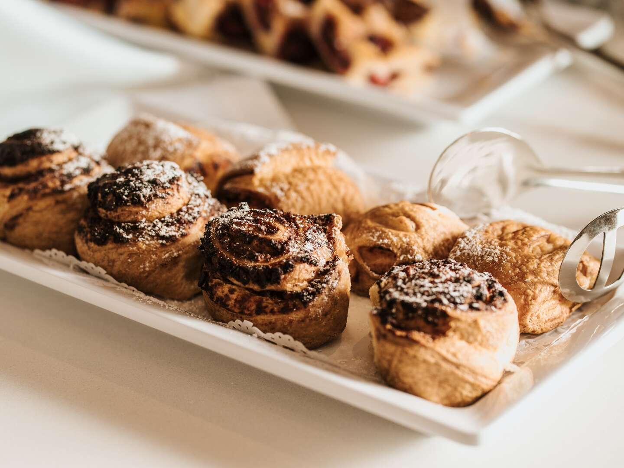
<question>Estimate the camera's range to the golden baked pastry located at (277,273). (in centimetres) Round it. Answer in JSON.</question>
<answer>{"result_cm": 38}</answer>
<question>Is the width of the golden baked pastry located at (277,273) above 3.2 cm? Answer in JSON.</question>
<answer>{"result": true}</answer>
